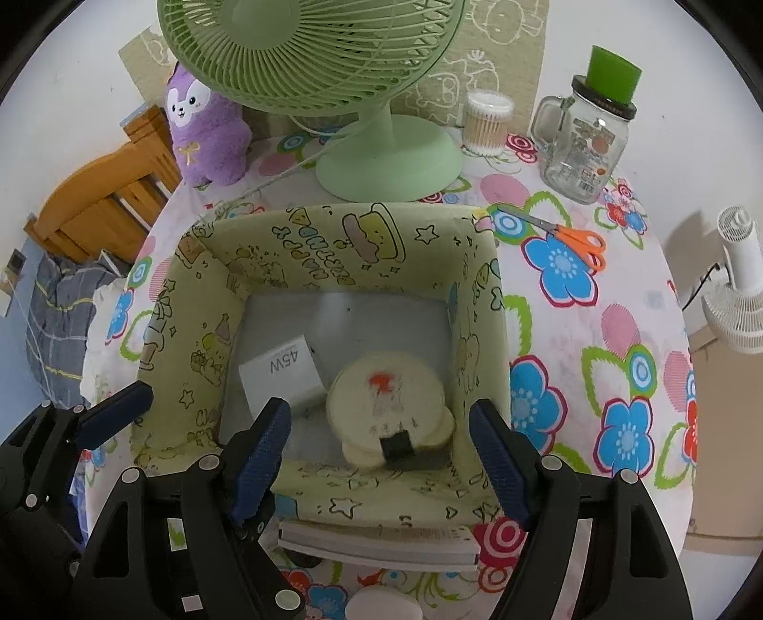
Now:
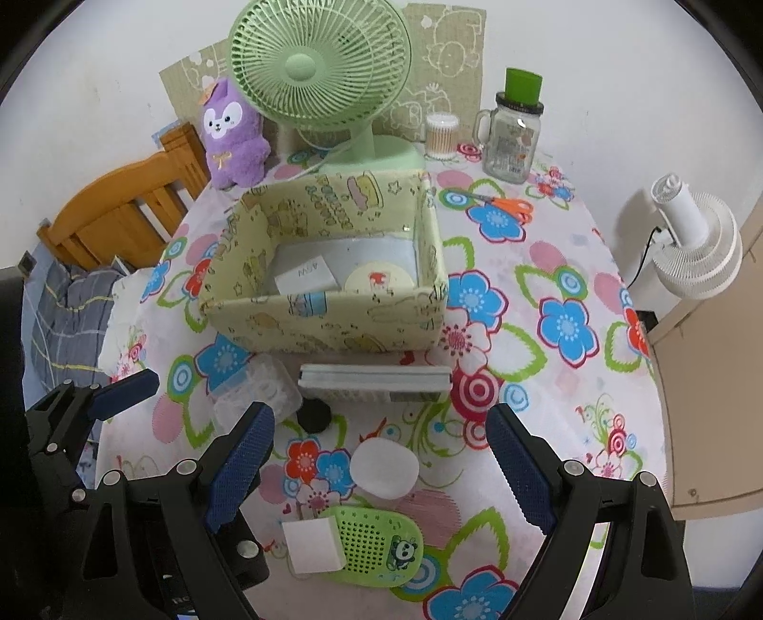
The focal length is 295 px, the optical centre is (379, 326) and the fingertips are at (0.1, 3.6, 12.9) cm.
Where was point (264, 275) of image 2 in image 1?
[228, 352]
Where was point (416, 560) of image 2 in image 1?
out of view
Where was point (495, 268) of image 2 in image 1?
[557, 353]
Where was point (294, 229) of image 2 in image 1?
[267, 280]
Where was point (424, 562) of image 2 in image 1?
out of view
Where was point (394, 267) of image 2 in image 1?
[412, 362]
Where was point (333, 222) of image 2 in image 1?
[323, 275]
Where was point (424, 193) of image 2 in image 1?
[483, 259]
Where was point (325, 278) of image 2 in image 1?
[308, 381]
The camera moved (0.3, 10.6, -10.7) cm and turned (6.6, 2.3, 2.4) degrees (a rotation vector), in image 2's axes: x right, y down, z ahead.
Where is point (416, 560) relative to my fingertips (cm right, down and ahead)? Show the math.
Same point in image 1: out of view, so can't triangulate
Depth ≈ 17.9 cm
Right of the camera ≈ 3.0 cm
Down from the camera ≈ 18.7 cm
Offset = (right, down, depth) - fingertips = (3.0, 18.7, 17.9) - (0.1, 3.6, 12.9) = (2.9, 15.1, 5.0) cm
Would closing now pinch that exact spot? no
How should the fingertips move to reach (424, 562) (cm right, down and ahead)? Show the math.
Same point in image 1: out of view, so can't triangulate
Depth ≈ 18.3 cm
Right of the camera ≈ 3.7 cm
Down from the camera ≈ 19.5 cm
Offset = (right, down, depth) - fingertips = (3.7, 19.5, 18.3) - (0.1, 3.6, 12.9) = (3.6, 15.9, 5.4) cm
Would closing now pinch that exact spot? no
